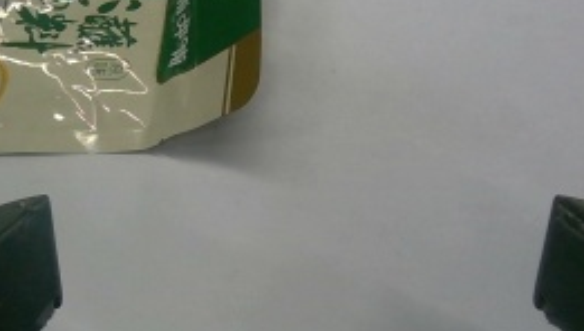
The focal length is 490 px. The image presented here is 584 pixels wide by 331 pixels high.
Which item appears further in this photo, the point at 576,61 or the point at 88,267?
the point at 576,61

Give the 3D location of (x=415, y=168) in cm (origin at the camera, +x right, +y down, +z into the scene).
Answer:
(3.8, 0.1, 15.6)

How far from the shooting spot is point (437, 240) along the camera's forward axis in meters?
0.144

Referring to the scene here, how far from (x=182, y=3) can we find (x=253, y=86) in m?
0.064

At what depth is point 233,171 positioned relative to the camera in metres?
0.159

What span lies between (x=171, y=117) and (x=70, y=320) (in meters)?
0.071

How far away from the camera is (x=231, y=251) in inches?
5.71

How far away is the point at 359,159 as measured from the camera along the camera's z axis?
158 millimetres

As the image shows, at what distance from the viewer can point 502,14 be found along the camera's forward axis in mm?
186

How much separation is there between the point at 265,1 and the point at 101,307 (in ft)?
0.432

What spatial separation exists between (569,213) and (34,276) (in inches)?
3.47

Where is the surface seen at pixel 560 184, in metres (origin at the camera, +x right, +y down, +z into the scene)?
(0.080, 0.006, 0.151)

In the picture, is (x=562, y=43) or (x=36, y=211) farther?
(x=562, y=43)

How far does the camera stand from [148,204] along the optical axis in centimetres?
15.4

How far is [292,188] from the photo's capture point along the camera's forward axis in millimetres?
155

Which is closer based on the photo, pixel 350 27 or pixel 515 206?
pixel 515 206

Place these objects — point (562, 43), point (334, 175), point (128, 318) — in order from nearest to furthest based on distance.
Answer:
point (128, 318) → point (334, 175) → point (562, 43)

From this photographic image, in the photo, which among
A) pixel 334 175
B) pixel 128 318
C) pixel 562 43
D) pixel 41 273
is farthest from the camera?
pixel 562 43

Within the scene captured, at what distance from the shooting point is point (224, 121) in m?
0.169

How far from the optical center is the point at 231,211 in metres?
0.152

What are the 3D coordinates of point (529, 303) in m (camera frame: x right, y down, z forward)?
(0.063, 0.037, 0.133)
